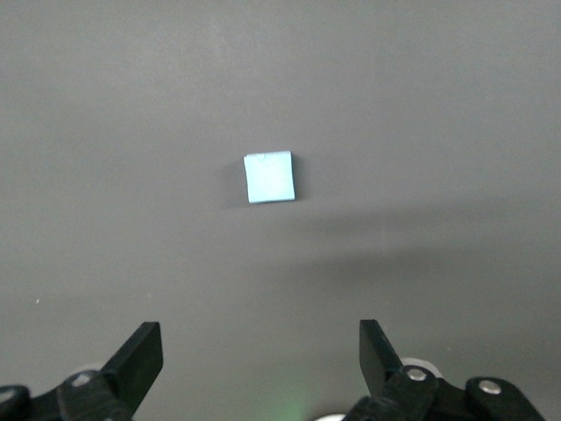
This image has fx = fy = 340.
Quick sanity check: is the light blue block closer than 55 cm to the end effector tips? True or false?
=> true
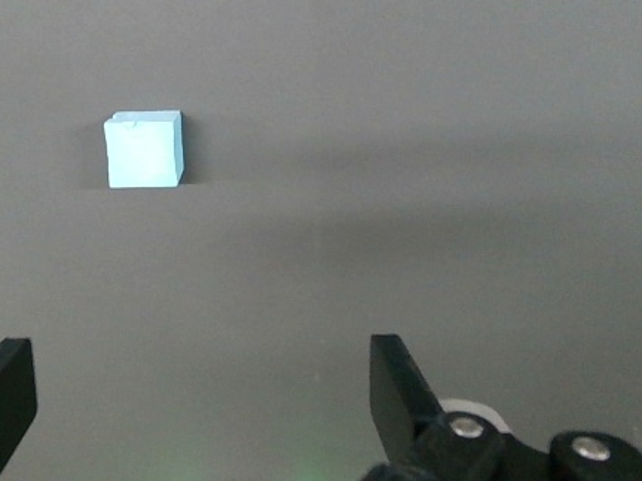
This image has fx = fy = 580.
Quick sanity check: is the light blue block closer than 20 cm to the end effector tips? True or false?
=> false
